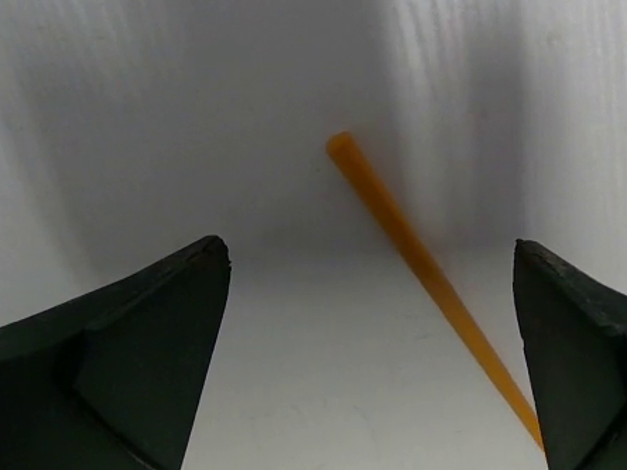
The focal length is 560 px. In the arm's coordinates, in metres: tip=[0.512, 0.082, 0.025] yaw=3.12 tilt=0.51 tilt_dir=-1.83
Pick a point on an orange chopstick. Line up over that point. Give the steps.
Orange chopstick: at (343, 151)
Going straight down, the gripper lands at: (364, 231)
Offset right in the picture: about -0.006 m
Offset up in the picture: about 0.025 m
Picture right, in the arm's axes = (cos(yaw), sin(yaw)) = (cos(3.12), sin(3.12)) = (-1.000, 0.022)
Picture up, in the arm's axes = (-sin(yaw), cos(yaw)) = (-0.022, -1.000)
Move = offset right * picture right + offset up * picture up = -0.006 * (-1.000, 0.022) + 0.025 * (-0.022, -1.000) = (0.005, -0.025) m
Goal = tip + move = (0.512, 0.082) + (0.005, -0.025) = (0.517, 0.057) m
Length of the move = sqrt(0.005^2 + (-0.025)^2) = 0.025 m
Already lined up (within 0.02 m)? 0.025 >= 0.02, so no
